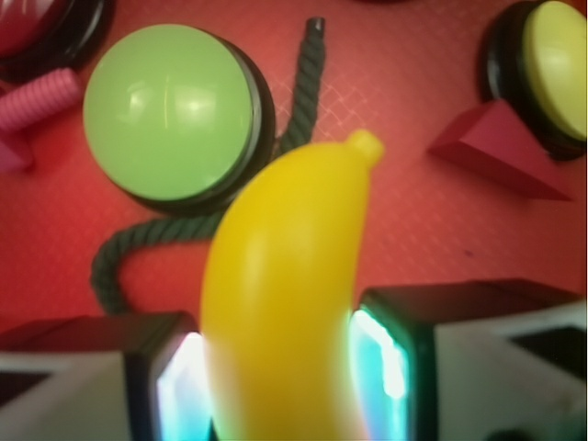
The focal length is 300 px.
What's the depth of the spot at (572,82) in this frame? -> Roughly 0.114 metres from the viewpoint.
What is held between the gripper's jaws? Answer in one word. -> Banana
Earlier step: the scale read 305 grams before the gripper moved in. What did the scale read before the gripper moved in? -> The scale read 305 grams.
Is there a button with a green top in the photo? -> Yes, there is a button with a green top.
Please report the distance between the lens and the spot at (170,122). -> It's roughly 0.118 metres from the lens.
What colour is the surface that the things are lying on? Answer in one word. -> Red
Find the depth of the green button at (166,110). -> 0.117 metres or so.
